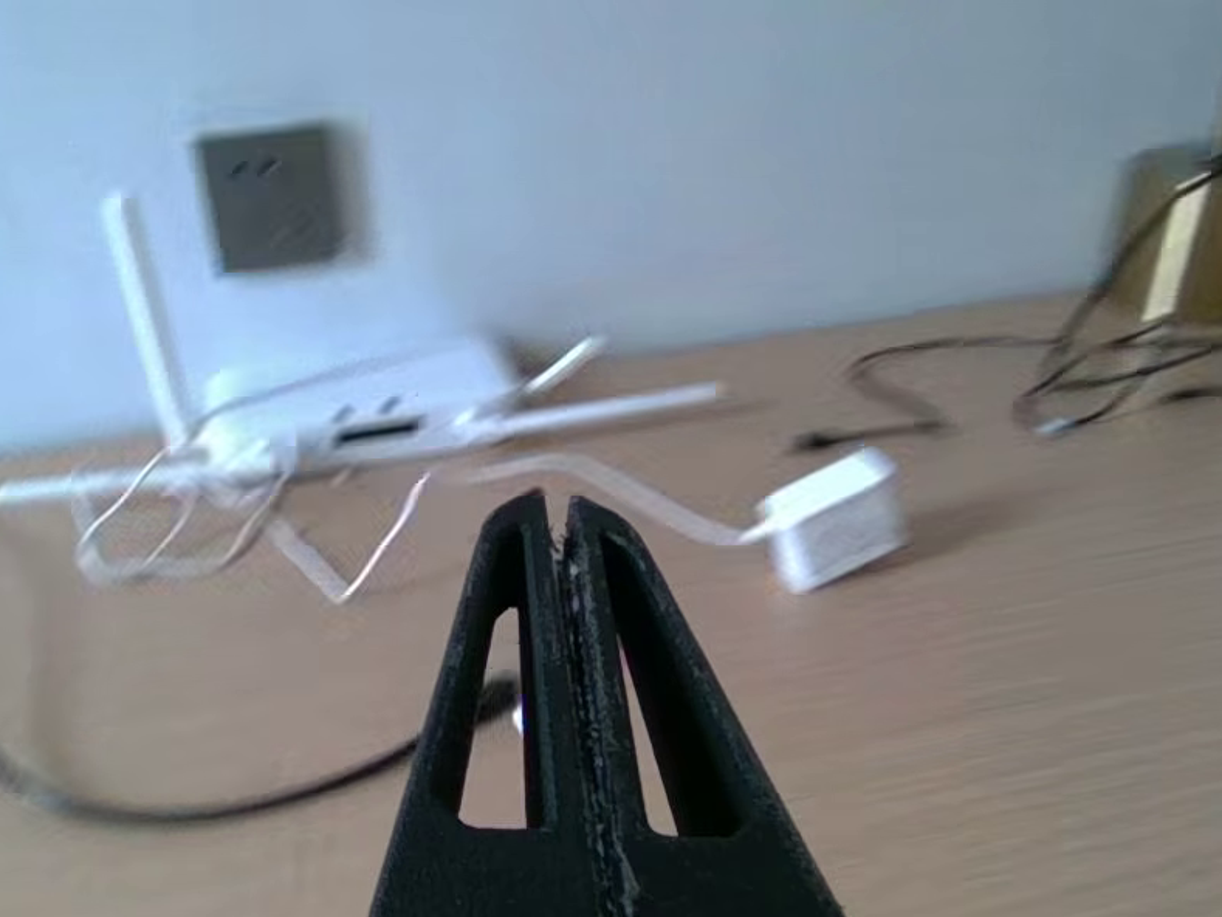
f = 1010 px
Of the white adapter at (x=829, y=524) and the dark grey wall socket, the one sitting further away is the dark grey wall socket.
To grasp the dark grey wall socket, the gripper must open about 3.4 inches.
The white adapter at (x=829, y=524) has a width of 2.5 inches.
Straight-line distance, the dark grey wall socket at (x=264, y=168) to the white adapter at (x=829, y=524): 16.9 inches.
